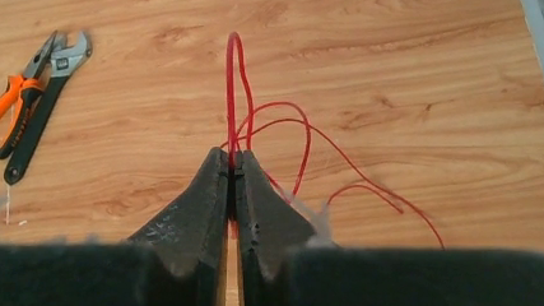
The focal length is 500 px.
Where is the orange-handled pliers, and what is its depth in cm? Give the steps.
Location: (23, 92)
Opposite edges: (8, 85), (38, 100)
Span in the image = √((38 - 8)² + (100 - 85)²) = 34 px
True span ≈ 4.1 cm
Depth = focal length · true span / span in the image = 500 · 4.1 / 34 = 60.3 cm
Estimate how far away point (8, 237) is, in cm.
52.0
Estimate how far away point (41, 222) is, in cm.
51.6
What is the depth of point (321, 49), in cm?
51.0
